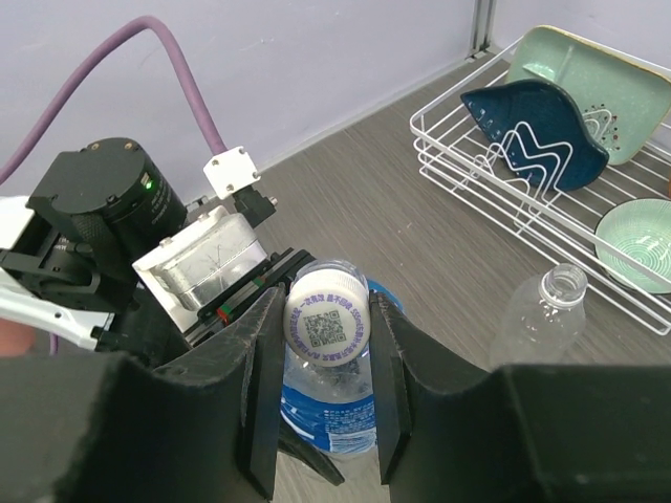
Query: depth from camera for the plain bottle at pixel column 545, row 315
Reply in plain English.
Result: From the viewpoint of this photo, the plain bottle at pixel column 545, row 315 is 32.9 cm away.
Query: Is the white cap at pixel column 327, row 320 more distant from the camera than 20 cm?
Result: no
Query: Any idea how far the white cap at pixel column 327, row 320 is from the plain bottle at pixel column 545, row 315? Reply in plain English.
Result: Going straight from the white cap at pixel column 327, row 320 to the plain bottle at pixel column 545, row 315 covers 26.4 cm.
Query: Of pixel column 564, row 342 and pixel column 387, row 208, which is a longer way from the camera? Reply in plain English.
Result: Of the pair pixel column 564, row 342 and pixel column 387, row 208, the one farther out is pixel column 387, row 208.
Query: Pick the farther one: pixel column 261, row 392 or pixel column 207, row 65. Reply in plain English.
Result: Seen from the camera, of pixel column 261, row 392 and pixel column 207, row 65 the further one is pixel column 207, row 65.
